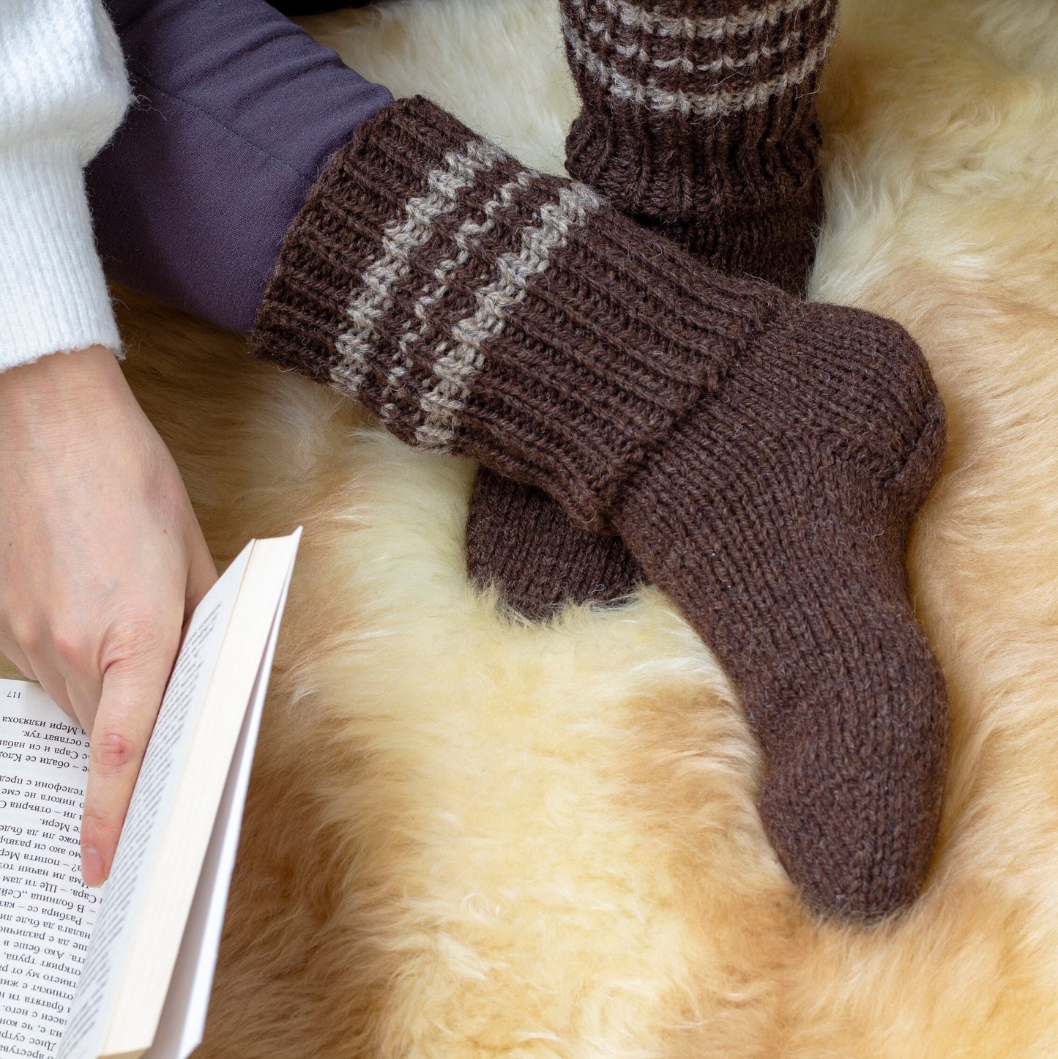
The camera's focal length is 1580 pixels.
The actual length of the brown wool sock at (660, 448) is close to 38.0 centimetres.
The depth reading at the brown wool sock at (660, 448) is 71.1 centimetres.
